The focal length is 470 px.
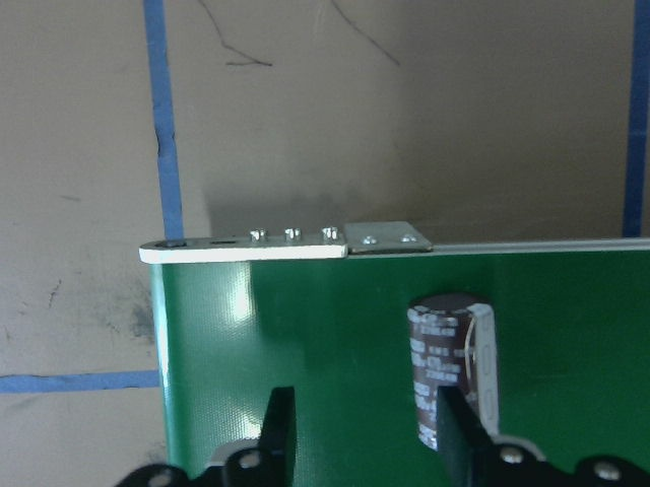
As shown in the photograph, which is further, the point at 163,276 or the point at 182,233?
the point at 182,233

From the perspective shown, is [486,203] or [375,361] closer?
[375,361]

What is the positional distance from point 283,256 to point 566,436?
138mm

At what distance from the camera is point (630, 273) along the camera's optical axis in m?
0.182

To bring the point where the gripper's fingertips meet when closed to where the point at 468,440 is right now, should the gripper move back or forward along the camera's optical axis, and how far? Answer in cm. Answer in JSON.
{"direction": "back", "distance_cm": 4.0}

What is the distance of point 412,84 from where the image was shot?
0.236 meters

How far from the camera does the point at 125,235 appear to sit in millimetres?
251

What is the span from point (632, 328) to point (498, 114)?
0.118m

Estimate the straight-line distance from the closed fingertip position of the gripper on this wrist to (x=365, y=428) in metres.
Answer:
0.038

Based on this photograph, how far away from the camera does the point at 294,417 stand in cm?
14.5

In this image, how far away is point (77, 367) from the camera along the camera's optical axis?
0.264 metres

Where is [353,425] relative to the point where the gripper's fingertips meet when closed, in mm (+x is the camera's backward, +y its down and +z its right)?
(-33, 17, -2)

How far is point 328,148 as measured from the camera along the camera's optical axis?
242mm

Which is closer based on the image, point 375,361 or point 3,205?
point 375,361

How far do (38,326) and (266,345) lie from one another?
6.10 inches

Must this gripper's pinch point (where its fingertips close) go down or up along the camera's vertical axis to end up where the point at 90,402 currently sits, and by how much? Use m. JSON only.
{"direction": "down", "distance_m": 0.033}

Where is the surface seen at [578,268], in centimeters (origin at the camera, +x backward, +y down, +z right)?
(-18.2, 1.0, 9.6)

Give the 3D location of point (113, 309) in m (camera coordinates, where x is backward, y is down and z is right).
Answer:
(-0.258, 0.037, -0.119)

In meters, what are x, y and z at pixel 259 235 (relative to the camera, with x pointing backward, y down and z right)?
(-0.196, -0.003, -0.029)

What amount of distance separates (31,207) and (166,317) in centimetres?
12.4

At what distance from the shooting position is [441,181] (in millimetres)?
244

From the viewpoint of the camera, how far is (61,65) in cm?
23.6

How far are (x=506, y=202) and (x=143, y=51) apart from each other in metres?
0.200

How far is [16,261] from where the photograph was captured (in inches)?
10.00

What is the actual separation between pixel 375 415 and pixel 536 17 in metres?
0.203
